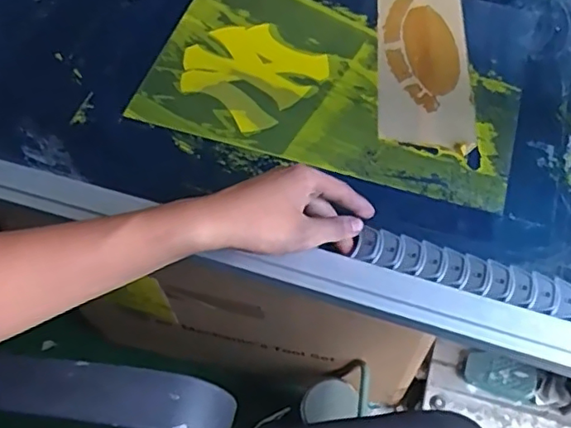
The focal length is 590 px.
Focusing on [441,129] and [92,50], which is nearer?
[441,129]

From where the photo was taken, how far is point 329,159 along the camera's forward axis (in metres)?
0.594

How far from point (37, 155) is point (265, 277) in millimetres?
280

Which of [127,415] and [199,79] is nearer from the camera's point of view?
[127,415]

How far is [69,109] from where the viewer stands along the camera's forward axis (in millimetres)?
641

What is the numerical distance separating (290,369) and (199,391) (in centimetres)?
49.8

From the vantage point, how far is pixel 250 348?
959 mm

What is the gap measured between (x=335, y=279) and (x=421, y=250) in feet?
0.266

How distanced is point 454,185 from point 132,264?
1.030 ft

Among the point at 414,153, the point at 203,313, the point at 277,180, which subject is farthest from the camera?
the point at 203,313

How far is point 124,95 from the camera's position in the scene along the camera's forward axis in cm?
65.4

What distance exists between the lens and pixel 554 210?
0.553m

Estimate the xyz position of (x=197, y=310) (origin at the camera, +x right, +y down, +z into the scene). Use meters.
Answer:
(-0.123, 0.136, 0.860)

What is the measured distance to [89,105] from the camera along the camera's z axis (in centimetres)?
65.1

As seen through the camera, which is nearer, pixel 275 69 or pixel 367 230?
pixel 367 230

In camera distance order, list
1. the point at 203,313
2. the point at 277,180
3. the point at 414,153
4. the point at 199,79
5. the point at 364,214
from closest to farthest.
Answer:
the point at 277,180
the point at 364,214
the point at 414,153
the point at 199,79
the point at 203,313

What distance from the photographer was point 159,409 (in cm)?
49.7

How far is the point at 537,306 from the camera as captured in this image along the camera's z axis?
1.586 feet

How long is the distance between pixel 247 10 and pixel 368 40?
15.6 cm

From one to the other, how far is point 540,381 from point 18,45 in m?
0.903

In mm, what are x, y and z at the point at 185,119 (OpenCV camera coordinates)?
(-103, -101, 628)

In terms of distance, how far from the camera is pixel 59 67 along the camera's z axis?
26.70 inches

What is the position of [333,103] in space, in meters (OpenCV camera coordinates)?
(0.053, -0.121, 0.631)
